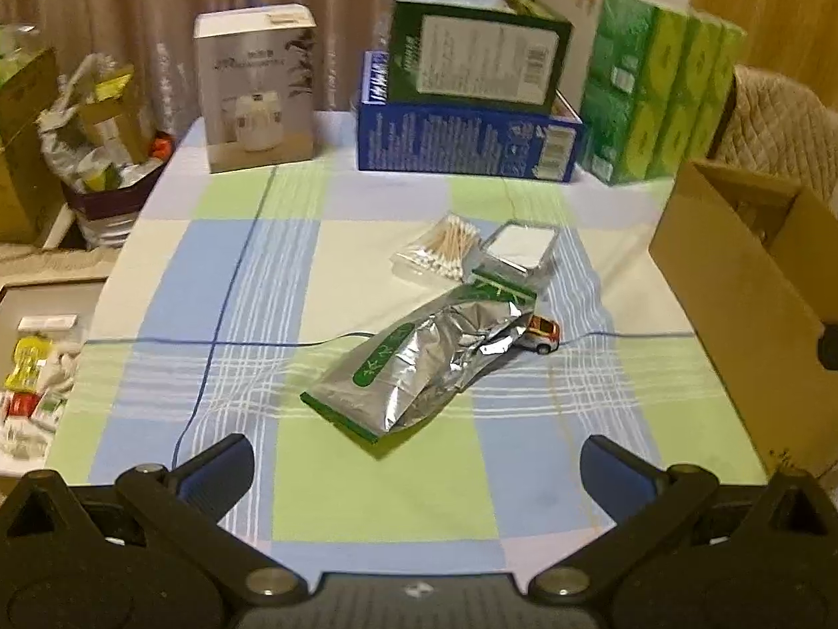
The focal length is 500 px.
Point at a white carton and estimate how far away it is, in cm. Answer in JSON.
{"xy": [252, 53], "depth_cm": 47.5}
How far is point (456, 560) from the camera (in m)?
0.292
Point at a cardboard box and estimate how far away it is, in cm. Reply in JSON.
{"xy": [463, 41], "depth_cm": 48.5}
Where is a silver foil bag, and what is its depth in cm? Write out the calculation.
Pixel: (400, 375)
Edges: (400, 320), (449, 399)
Span in the image = √((449 - 400)² + (399 - 320)²) = 93 px
Real span ≈ 7.2 cm
Depth = focal length × real span / span in the image = 500 × 7.2 / 93 = 38.7 cm
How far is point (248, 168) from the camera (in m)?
0.580
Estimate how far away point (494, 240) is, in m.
0.485
